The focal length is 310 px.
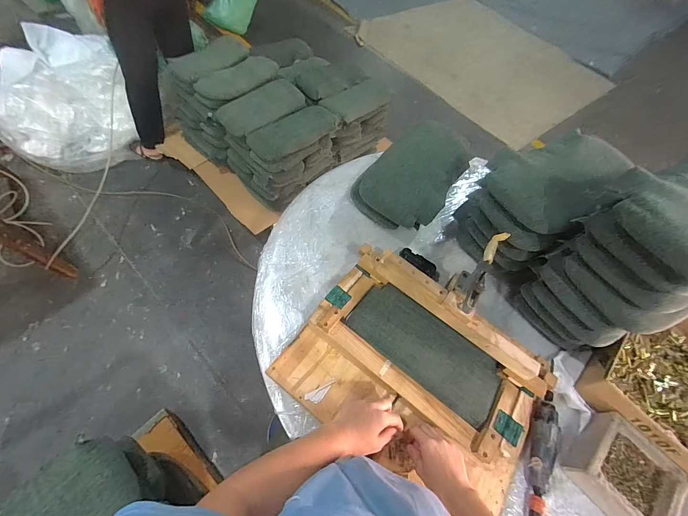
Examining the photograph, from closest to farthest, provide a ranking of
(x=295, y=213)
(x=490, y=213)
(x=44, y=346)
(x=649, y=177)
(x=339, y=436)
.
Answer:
(x=339, y=436) → (x=649, y=177) → (x=490, y=213) → (x=295, y=213) → (x=44, y=346)

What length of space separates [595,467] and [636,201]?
519mm

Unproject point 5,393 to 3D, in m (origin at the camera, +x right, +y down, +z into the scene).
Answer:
(-1.362, 0.544, 1.257)

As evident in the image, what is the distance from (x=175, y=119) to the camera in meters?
1.977

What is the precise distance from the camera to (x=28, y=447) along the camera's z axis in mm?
1175

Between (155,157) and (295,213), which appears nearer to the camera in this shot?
(295,213)

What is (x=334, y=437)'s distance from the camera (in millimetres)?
507

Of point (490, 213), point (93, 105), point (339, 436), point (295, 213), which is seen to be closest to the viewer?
point (339, 436)

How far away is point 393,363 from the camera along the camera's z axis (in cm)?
69.0

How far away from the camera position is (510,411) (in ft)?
2.221

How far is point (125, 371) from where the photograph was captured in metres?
1.346

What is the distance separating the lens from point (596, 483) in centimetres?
60.6

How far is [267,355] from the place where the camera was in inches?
28.97

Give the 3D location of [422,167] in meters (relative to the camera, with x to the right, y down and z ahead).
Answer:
(0.246, -0.286, 0.983)

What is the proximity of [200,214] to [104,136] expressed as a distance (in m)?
0.764

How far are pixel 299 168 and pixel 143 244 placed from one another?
929mm

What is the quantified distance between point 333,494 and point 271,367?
405mm

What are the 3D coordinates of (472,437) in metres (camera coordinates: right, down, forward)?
(0.261, 0.364, 0.635)

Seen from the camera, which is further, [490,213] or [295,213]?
[295,213]

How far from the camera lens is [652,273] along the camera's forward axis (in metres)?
0.519

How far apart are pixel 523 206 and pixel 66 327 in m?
1.821

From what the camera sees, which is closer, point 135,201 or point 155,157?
point 135,201

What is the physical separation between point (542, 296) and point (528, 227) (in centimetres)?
17.7
